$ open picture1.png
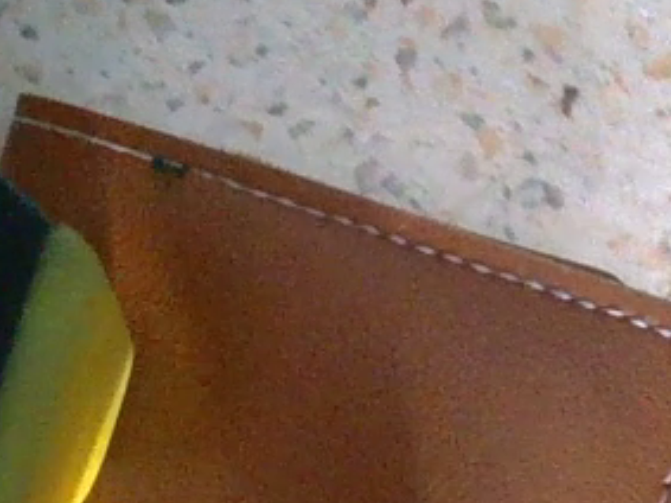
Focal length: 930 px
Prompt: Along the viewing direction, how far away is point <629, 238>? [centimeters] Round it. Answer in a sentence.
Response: The distance from the camera to point <629, 238> comes out to 11 cm.

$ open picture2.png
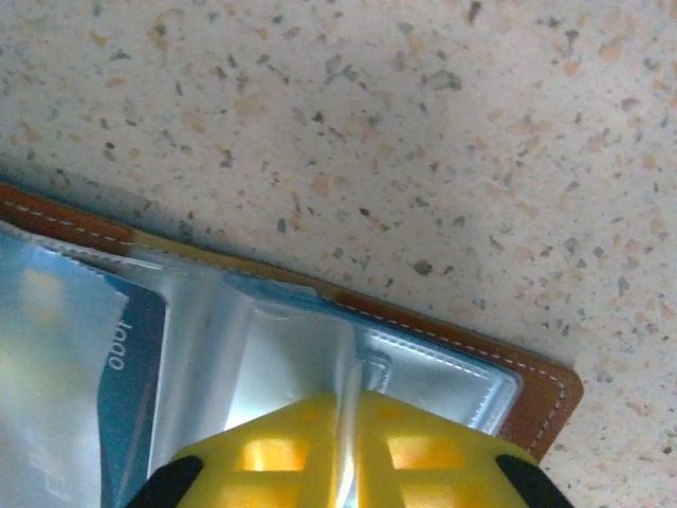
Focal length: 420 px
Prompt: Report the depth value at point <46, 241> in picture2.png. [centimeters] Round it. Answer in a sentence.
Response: The distance from the camera to point <46, 241> in picture2.png comes out to 8 cm.

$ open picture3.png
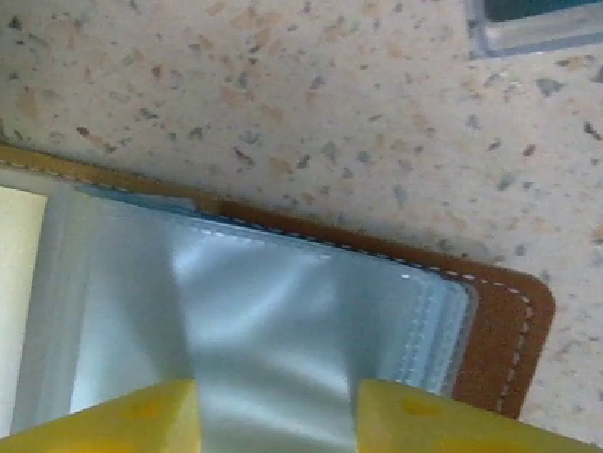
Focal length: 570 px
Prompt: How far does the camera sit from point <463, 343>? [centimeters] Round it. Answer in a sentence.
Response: Relative to the camera, point <463, 343> sits at a depth of 11 cm.

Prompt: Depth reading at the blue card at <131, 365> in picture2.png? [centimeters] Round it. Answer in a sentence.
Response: From the lens, the blue card at <131, 365> in picture2.png is about 9 cm away.

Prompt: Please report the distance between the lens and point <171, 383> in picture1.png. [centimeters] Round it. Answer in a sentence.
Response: In camera coordinates, point <171, 383> in picture1.png has a depth of 10 cm.

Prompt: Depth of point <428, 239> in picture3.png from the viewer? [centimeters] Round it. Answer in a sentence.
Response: Relative to the camera, point <428, 239> in picture3.png sits at a depth of 11 cm.

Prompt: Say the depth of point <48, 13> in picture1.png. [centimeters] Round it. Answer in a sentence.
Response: The photo places point <48, 13> in picture1.png at a depth of 11 cm.

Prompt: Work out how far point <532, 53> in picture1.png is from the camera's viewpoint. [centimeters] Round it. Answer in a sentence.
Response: The photo places point <532, 53> in picture1.png at a depth of 11 cm.

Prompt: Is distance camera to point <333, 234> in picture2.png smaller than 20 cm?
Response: Yes.

